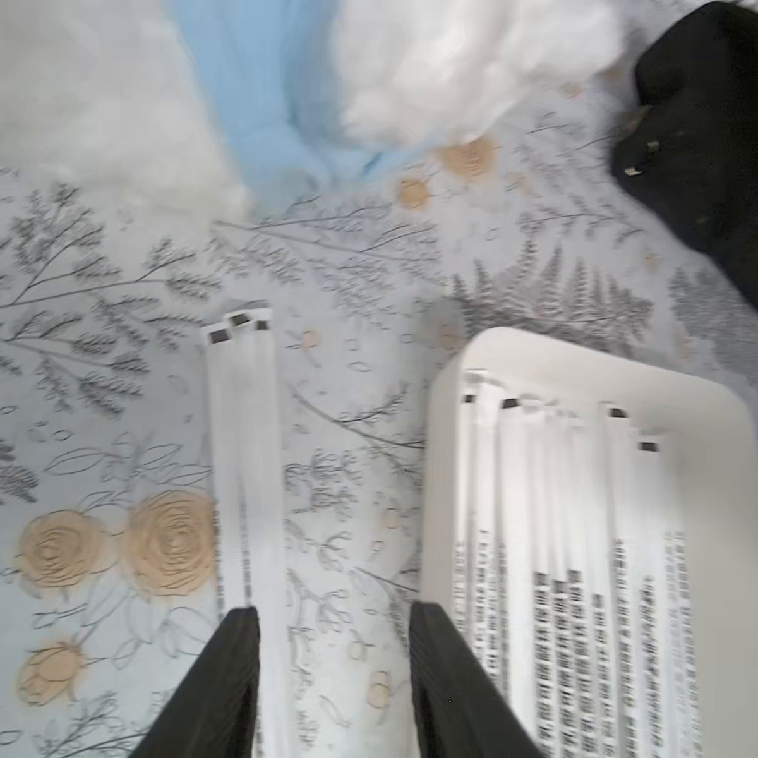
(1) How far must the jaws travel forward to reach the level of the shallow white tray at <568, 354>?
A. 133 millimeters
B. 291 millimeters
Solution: A.
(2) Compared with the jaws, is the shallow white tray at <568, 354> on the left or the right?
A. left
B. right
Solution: B.
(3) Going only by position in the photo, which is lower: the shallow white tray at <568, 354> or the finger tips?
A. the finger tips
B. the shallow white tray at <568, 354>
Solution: A.
